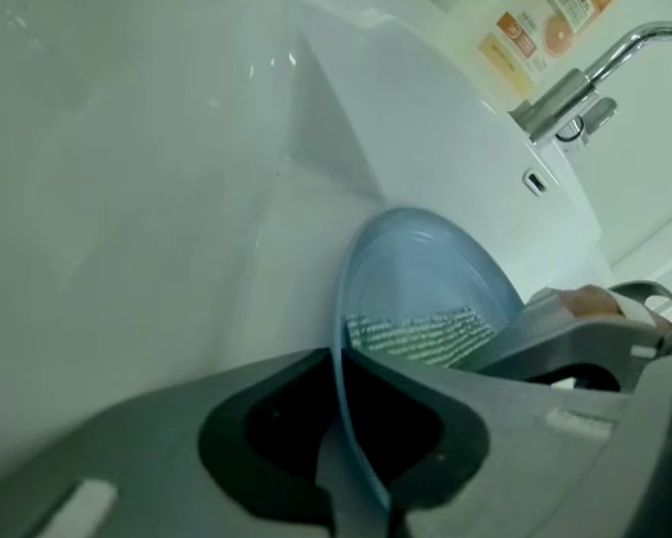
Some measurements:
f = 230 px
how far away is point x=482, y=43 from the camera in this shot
10.5 cm
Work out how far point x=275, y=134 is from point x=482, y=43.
17.4 cm
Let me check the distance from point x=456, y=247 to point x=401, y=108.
12.6 cm
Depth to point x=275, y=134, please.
13.6 cm
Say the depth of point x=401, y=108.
13.9 cm
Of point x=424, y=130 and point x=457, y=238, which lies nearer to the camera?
point x=424, y=130
